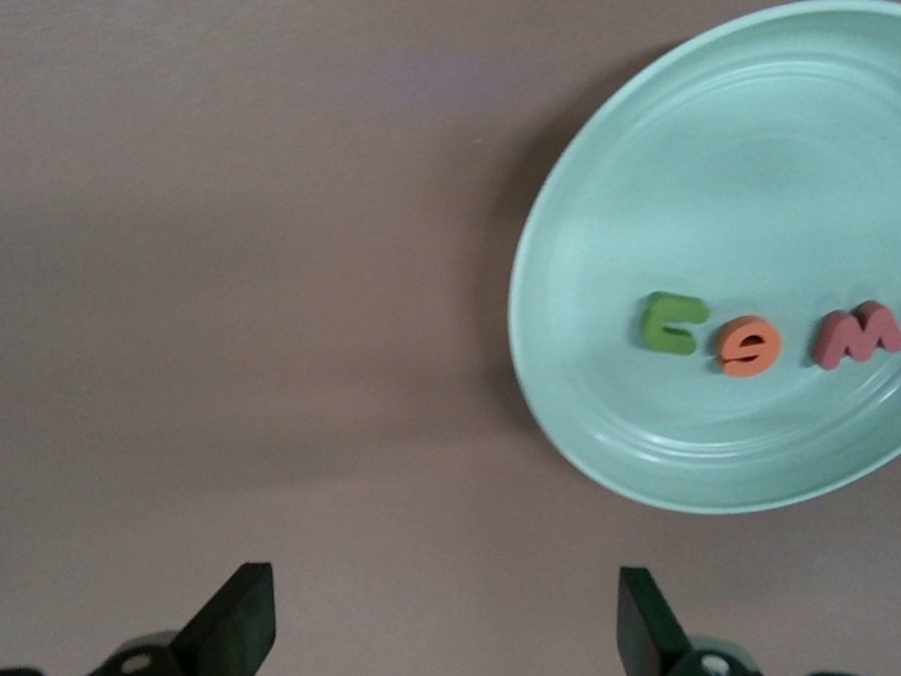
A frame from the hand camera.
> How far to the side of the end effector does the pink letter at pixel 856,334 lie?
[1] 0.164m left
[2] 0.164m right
2
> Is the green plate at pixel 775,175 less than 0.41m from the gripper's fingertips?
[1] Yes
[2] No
1
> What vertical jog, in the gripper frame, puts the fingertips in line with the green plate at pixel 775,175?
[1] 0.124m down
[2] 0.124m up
2
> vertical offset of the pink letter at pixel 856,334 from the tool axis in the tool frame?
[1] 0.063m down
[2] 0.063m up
2
